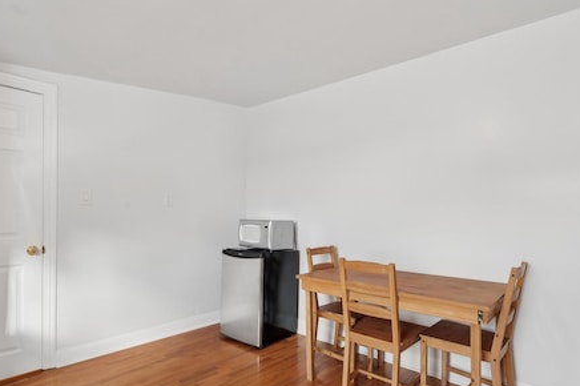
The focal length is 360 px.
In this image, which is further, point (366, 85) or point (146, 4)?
point (366, 85)

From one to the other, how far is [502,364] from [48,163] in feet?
11.2

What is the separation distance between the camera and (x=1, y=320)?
8.02 ft

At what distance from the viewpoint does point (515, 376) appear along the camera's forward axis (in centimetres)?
222

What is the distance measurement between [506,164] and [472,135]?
0.94ft

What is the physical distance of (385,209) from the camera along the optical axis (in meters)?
2.87

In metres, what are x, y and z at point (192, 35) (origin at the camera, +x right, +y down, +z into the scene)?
(-0.61, -0.97, 2.29)

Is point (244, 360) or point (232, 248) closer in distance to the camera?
point (244, 360)

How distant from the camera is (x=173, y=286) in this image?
336 centimetres

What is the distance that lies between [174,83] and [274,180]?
1306 mm

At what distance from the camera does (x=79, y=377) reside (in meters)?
2.50

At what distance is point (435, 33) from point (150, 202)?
2595mm

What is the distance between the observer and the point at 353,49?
8.42ft

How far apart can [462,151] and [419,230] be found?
2.04ft

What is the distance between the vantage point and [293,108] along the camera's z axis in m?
3.60

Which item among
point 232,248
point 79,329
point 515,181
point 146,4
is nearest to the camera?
point 146,4

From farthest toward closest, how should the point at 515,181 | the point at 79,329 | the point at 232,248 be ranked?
the point at 232,248 → the point at 79,329 → the point at 515,181

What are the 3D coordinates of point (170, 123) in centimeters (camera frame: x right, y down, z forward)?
(-113, -65, 344)

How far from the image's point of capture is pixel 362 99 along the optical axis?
10.0 ft

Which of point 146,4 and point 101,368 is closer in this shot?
point 146,4

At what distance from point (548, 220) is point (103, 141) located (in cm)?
323

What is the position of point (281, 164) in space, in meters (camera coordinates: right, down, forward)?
(-0.09, -0.28, 3.69)

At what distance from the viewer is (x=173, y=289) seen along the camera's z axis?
11.0 feet
